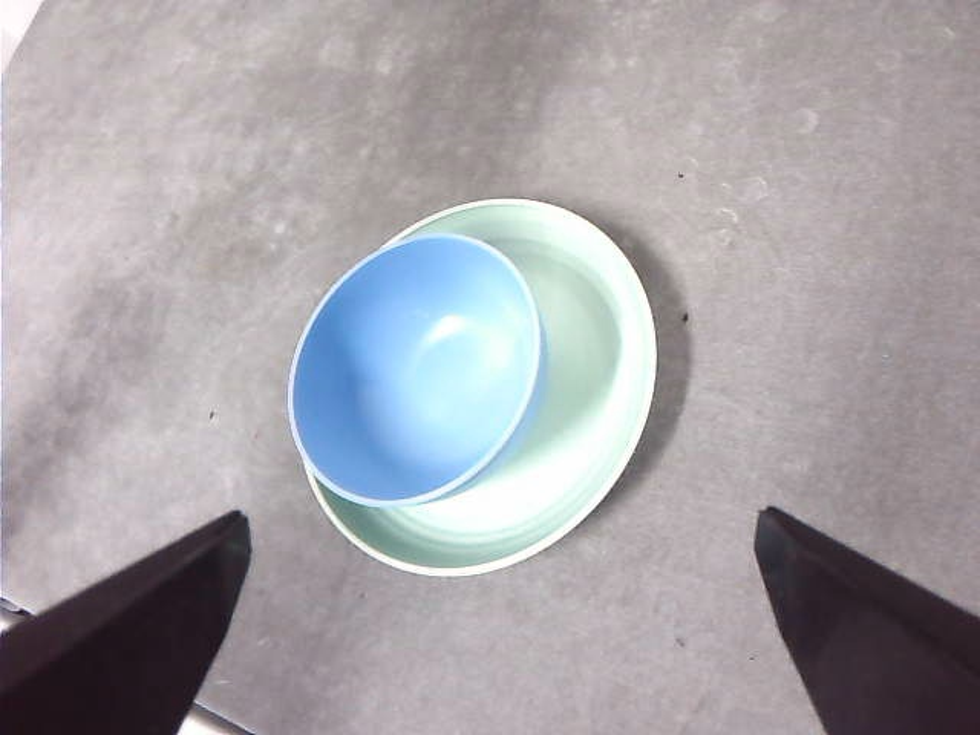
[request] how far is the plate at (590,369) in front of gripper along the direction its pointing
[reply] approx. 8.8 inches
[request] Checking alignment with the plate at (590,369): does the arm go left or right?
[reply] right
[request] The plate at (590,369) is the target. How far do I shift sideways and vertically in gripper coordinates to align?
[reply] right: 1.8 inches; down: 2.3 inches
